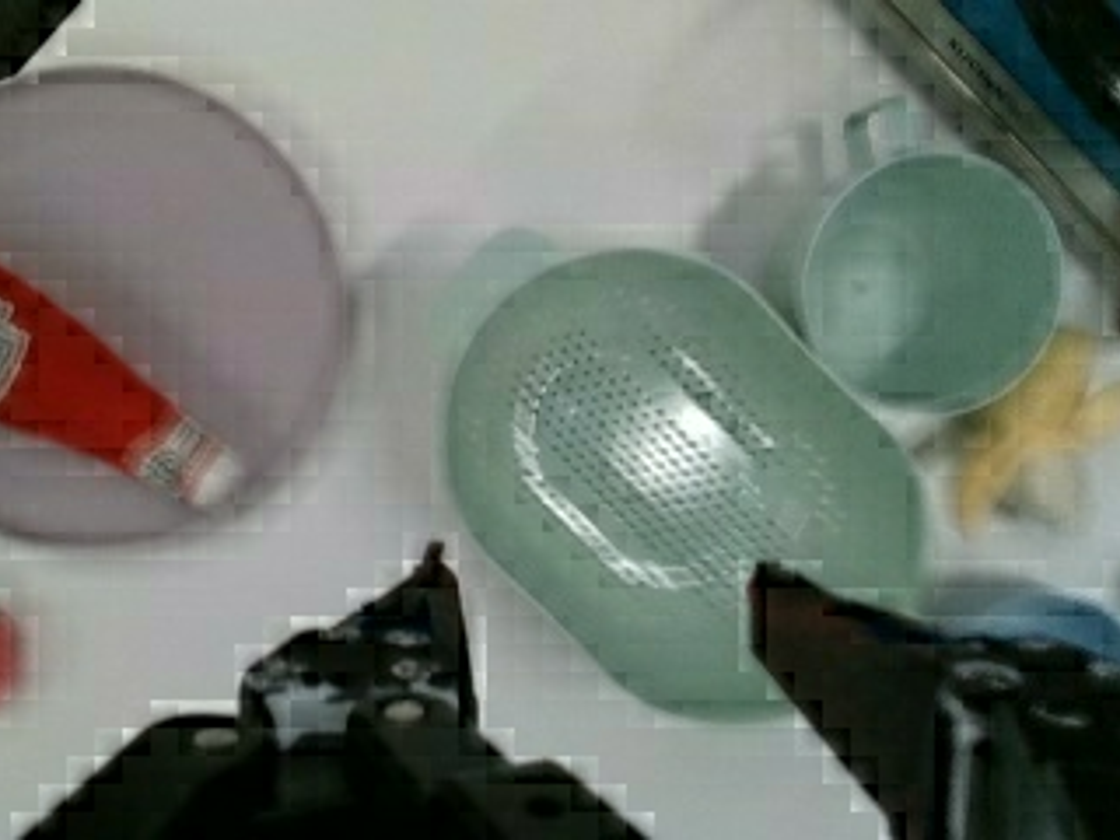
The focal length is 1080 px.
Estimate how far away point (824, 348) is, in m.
0.572
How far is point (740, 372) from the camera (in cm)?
53.7
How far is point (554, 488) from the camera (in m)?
0.555
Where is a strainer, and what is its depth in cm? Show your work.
Pixel: (680, 463)
Edge pixels: (540, 605), (805, 355)
Size in pixels = sqrt((805 - 540)^2 + (605 - 355)^2) = 364 px
True size: about 17.9 cm
Distance from the camera = focal length * true size / size in pixels = 1080 * 17.9 / 364 = 53.1 cm
